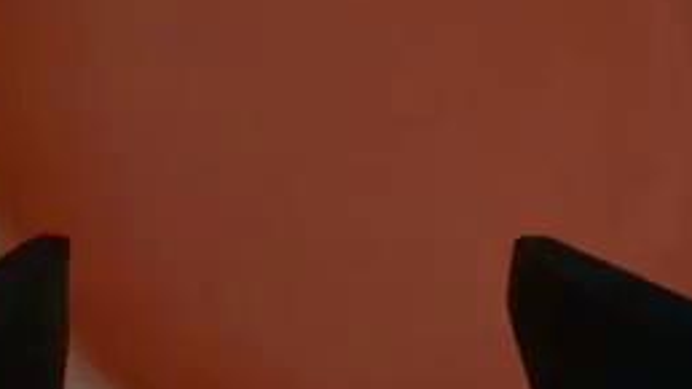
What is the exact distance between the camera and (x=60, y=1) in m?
0.154

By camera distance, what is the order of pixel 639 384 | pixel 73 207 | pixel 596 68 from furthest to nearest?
1. pixel 596 68
2. pixel 73 207
3. pixel 639 384

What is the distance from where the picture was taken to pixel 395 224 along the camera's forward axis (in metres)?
0.189

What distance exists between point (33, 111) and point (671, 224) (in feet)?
0.492

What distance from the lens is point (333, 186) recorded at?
0.183 metres

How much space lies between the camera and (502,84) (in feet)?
0.667

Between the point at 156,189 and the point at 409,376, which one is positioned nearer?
the point at 156,189

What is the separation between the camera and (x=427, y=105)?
195mm

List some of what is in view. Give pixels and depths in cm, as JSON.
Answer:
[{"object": "plate", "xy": [382, 44], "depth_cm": 19.0}]

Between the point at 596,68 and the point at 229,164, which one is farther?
the point at 596,68

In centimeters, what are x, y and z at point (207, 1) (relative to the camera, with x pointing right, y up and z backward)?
(-2.8, 3.9, -17.1)

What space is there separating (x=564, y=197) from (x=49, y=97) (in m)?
0.119

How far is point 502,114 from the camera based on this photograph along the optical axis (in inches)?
7.99

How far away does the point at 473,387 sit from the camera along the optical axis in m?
0.191

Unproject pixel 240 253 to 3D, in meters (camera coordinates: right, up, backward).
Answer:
(-0.021, -0.011, -0.171)

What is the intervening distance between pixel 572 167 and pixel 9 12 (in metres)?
0.131

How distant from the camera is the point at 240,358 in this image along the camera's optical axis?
167mm

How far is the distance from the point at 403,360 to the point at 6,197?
0.088 meters
